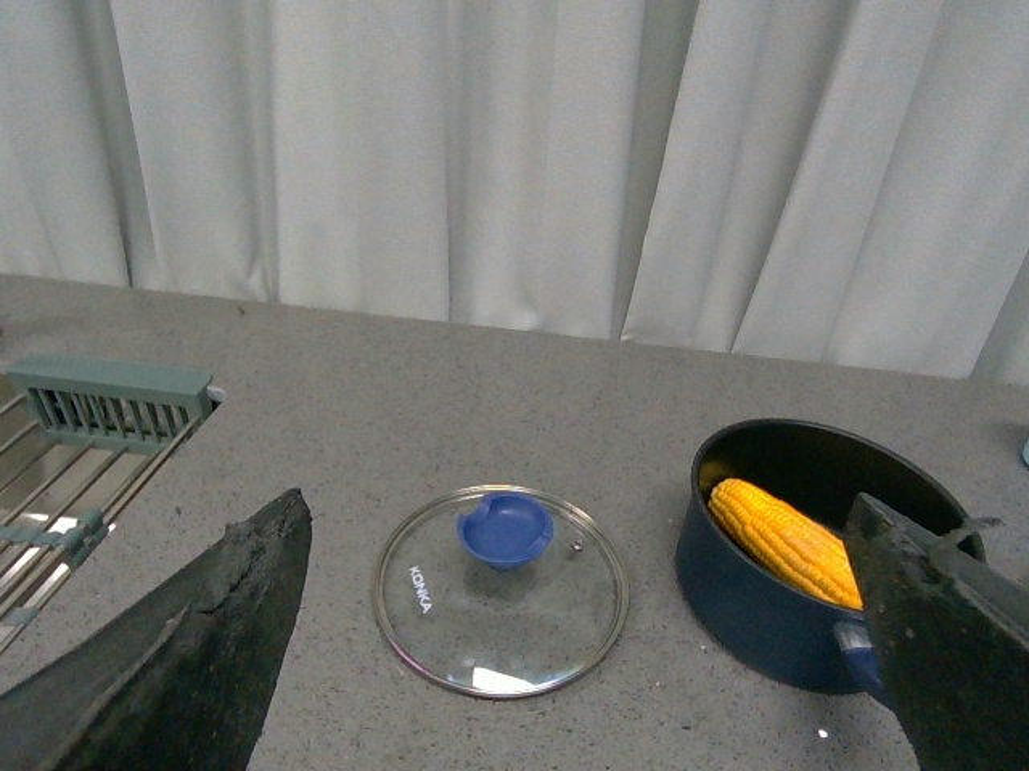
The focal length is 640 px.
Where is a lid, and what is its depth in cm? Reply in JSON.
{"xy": [500, 588], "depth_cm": 42.6}
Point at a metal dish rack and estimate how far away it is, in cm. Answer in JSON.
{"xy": [81, 450], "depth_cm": 61.9}
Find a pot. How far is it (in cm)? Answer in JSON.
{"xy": [770, 601], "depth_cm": 35.1}
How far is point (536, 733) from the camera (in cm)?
34.8
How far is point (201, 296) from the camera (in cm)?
75.6
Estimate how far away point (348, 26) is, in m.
0.582
